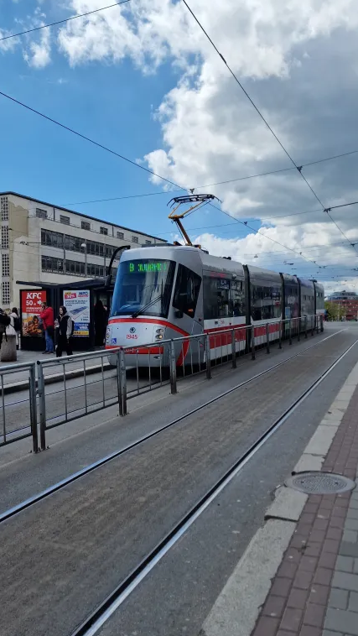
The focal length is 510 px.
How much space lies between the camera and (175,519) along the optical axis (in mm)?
4143

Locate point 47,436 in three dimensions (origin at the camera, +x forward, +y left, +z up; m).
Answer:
(7.00, 1.83, -1.65)

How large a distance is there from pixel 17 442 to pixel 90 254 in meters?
68.7

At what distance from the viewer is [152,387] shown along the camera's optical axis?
9.89 m

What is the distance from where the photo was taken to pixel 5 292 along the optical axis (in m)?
63.0

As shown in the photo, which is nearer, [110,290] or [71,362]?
[71,362]

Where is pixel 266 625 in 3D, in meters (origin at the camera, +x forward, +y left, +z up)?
(2.69, -0.47, -1.66)

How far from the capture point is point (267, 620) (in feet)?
8.96

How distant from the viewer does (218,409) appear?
8383 millimetres

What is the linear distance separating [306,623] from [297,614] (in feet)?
0.30

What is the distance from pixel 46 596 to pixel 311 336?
26952 millimetres

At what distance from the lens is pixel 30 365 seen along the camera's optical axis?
615 cm

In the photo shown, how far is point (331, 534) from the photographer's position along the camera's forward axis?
371cm

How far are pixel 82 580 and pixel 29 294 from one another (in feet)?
54.2

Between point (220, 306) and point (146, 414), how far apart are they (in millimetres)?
7043

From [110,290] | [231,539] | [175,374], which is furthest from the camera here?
[110,290]

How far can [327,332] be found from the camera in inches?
1326

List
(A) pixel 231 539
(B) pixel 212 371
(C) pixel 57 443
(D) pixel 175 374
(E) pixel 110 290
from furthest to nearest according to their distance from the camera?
1. (E) pixel 110 290
2. (B) pixel 212 371
3. (D) pixel 175 374
4. (C) pixel 57 443
5. (A) pixel 231 539

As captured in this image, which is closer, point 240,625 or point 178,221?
point 240,625

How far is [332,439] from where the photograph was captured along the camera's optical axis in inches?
251

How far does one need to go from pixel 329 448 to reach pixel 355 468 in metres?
0.76

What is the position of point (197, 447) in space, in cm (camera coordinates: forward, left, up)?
(619, -23, -159)

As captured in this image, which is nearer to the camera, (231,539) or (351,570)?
(351,570)
